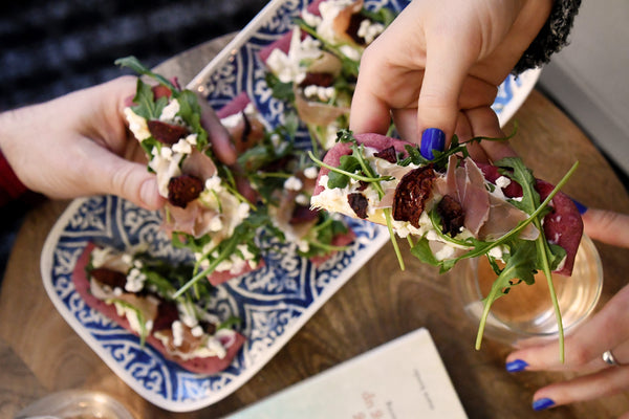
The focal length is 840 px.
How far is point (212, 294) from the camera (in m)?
0.564
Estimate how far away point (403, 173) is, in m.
0.409
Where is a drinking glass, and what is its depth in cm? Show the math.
Location: (530, 299)
Edges: (461, 305), (601, 290)
Span in the image = sqrt((601 - 461)**2 + (305 - 290)**2) = 141 px
True span ~ 8.6 cm
Depth = focal length * true span / span in the image = 840 * 8.6 / 141 = 51.2 cm
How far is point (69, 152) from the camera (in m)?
0.536
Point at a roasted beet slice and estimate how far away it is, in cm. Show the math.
Location: (413, 195)
Edges: (402, 220), (428, 164)
Span in the image = sqrt((428 - 402)**2 + (220 - 164)**2) = 62 px
True span ~ 2.9 cm
Depth = focal length * true span / span in the image = 840 * 2.9 / 62 = 39.3 cm
